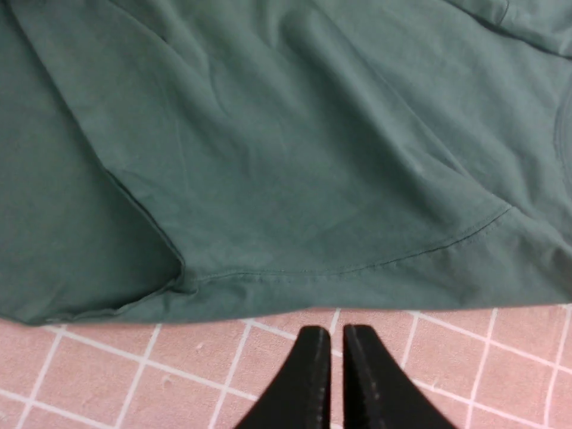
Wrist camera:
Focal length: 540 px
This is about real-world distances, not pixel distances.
How far from the spot at pixel [560, 198] is the spot at pixel [554, 120]? Roughly 5.7 centimeters.
By how much does the camera's distance to the spot at pixel [554, 120] exceed its distance to the spot at pixel [41, 232]? Roughly 5.7 centimeters.
Give me the range from the camera to the spot at pixel [162, 164]. Roughly 33.5 centimeters.
The spot at pixel [162, 164] to the spot at pixel [41, 232], how far? Roughly 7.8 centimeters.
depth from camera for the spot at pixel [460, 148] Roughly 36.3 centimeters.
Estimate depth: the spot at pixel [205, 22]. Roughly 36.0 centimeters.
Find the depth of the spot at pixel [196, 30]. Roughly 35.8 centimeters.
